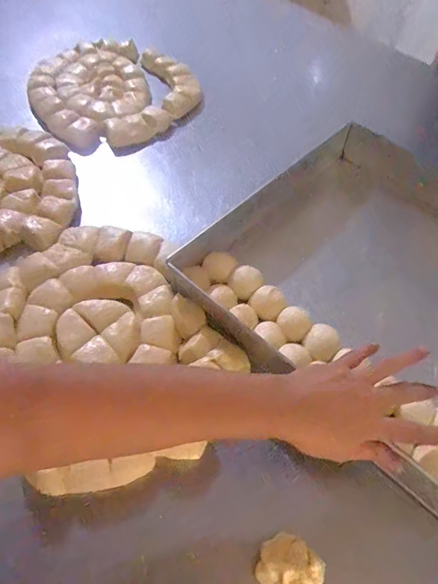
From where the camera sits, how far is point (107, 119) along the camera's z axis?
0.665 m

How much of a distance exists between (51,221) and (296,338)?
356mm

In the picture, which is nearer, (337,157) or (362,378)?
(362,378)

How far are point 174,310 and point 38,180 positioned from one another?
0.301 metres

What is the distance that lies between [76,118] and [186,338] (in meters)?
0.447

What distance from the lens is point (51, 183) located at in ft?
1.859

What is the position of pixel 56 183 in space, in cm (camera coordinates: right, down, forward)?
(-23.3, -15.6, 57.3)

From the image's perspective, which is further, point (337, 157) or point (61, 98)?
point (61, 98)

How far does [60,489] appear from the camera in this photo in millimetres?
362

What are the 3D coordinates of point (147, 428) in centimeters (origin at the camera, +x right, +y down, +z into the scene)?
(-5.6, 10.6, 30.9)

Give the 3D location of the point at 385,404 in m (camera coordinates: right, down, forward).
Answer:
(0.148, 0.101, 0.356)

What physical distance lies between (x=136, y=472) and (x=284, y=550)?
14.8 centimetres

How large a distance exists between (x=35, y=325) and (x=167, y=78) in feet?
1.770

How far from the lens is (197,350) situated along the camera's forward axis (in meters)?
0.432

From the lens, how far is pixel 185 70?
2.472 feet

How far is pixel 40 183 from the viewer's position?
1.868 feet

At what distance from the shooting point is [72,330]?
0.442 meters

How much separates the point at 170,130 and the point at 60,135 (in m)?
0.187

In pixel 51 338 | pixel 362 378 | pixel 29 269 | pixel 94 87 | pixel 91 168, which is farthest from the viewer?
pixel 94 87

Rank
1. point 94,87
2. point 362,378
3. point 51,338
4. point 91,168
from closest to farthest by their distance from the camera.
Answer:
1. point 362,378
2. point 51,338
3. point 91,168
4. point 94,87

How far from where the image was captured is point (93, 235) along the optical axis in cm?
51.6

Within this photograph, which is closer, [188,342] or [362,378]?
[362,378]

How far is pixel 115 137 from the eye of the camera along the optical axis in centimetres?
67.6
